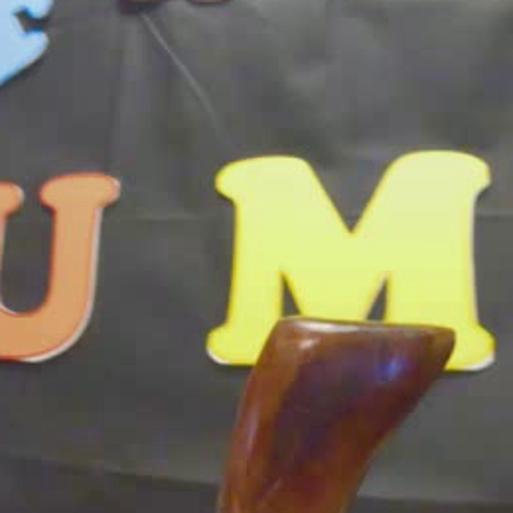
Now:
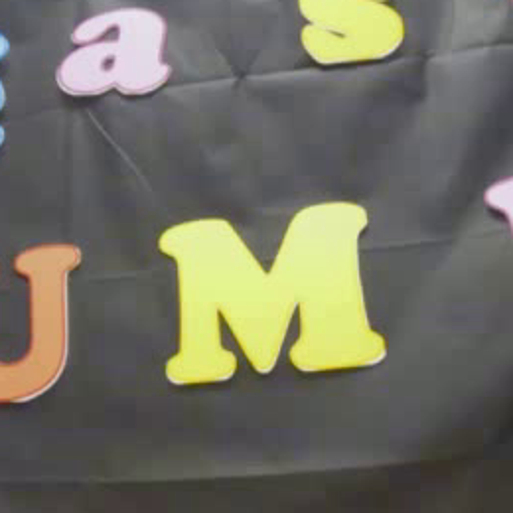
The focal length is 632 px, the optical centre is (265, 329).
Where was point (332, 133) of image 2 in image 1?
[451, 64]
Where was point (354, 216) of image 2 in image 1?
[471, 171]
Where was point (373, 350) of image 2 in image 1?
[478, 350]
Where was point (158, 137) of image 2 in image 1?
[229, 52]
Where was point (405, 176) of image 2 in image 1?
out of view
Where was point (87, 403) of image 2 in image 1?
[110, 372]
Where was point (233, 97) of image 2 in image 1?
[327, 11]
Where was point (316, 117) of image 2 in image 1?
[432, 42]
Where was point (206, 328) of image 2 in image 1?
[264, 294]
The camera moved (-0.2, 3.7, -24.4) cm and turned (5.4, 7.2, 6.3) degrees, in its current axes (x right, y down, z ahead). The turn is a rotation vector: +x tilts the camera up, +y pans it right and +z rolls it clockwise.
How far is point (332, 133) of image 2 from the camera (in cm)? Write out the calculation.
Match in image 1: (451, 64)
Lens distortion: too large to triangulate
Depth ≈ 107.1 cm
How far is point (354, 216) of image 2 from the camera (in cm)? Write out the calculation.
Match in image 1: (471, 171)
Lens distortion: too large to triangulate
Depth ≈ 104.8 cm
